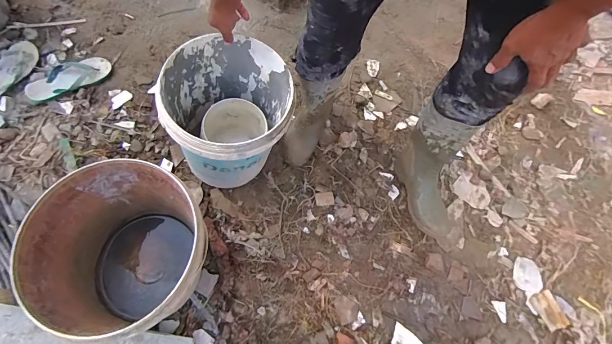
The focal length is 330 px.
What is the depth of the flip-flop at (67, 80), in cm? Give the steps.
Endpoints: (23, 94), (110, 62)
Physical size ≈ 31.0 cm
Size in pixels = √((110 - 23)² + (94 - 62)²) = 93 px
Depth = focal length · physical size / size in pixels = 330 · 31.0 / 93 = 110.0 cm
